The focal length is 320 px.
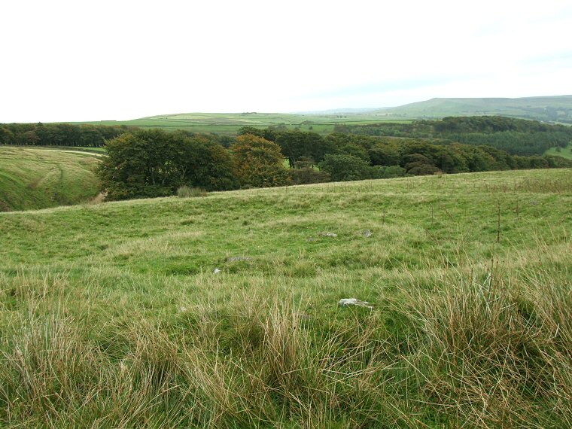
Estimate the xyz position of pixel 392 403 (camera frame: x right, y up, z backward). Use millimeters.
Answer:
(752, -1331, -2227)

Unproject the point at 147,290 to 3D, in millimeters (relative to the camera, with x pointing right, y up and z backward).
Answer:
(-2416, -1323, -5520)

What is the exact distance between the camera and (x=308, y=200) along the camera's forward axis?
19156 millimetres

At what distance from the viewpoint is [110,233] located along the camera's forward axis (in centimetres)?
1445

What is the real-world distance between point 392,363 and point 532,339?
3.60ft

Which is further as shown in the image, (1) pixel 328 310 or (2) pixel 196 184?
(2) pixel 196 184

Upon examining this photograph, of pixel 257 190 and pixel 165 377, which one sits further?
pixel 257 190

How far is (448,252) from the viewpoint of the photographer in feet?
27.5

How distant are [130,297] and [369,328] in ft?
11.5

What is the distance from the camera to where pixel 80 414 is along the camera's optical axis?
2098mm

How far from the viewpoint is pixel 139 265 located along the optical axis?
28.7 feet

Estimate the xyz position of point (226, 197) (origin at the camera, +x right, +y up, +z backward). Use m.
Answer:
(-3.94, 1.12, -20.80)

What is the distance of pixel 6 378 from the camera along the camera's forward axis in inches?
93.3

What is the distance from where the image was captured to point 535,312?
303cm

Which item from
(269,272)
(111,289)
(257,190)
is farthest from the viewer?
(257,190)

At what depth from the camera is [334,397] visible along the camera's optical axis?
2217mm

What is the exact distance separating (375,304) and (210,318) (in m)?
2.00

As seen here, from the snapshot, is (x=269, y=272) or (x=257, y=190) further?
(x=257, y=190)

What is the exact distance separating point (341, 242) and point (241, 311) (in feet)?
25.0

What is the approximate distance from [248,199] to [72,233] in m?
9.45

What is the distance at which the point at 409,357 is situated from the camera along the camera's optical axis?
106 inches

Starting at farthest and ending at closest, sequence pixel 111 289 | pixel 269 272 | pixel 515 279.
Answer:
pixel 269 272 > pixel 111 289 > pixel 515 279

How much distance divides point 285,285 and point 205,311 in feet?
5.00
